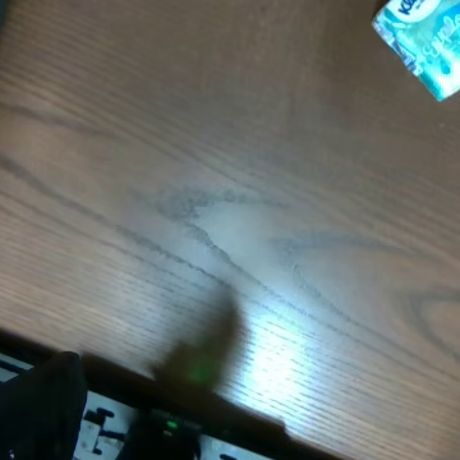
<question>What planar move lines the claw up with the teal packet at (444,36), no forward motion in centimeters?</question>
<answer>Shift 10.8 centimeters right and 6.8 centimeters up.</answer>
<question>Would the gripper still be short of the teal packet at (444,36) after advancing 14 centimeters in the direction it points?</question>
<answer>yes</answer>
